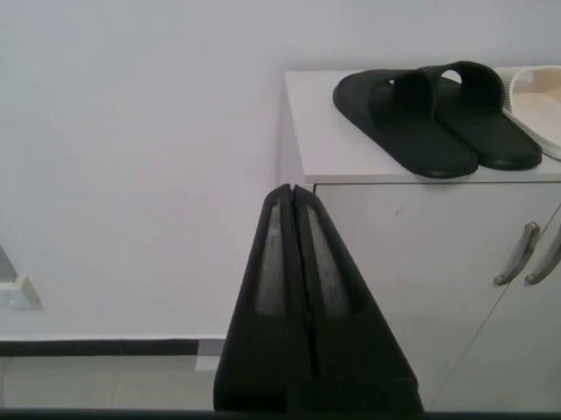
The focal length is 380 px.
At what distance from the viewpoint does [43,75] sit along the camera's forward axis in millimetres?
450

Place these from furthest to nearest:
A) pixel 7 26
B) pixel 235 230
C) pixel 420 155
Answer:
pixel 235 230 > pixel 7 26 > pixel 420 155

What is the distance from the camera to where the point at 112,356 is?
2.690 feet

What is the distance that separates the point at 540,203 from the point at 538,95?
14.5 cm

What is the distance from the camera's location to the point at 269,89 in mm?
489

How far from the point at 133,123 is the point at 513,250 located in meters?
0.462

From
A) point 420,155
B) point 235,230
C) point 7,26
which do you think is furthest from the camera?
point 235,230

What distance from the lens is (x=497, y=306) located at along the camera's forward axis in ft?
1.346

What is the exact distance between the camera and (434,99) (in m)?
0.341

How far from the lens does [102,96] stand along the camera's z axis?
47.3 centimetres

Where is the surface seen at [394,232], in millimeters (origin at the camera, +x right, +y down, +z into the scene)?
(95, 19, 323)

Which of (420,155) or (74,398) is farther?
(74,398)

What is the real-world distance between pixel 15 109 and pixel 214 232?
0.329 metres

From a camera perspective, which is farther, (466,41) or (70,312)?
(70,312)

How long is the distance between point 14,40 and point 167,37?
179 mm

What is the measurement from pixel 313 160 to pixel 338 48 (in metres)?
0.248

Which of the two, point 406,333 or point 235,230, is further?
point 235,230

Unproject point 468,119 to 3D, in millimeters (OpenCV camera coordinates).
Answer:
(164, -80, 340)

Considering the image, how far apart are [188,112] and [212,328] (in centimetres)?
48.8

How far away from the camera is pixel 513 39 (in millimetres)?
490

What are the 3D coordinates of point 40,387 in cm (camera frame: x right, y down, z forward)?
(-50.9, 37.8, 76.1)

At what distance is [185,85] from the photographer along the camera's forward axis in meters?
0.476

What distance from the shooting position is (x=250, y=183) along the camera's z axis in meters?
0.573
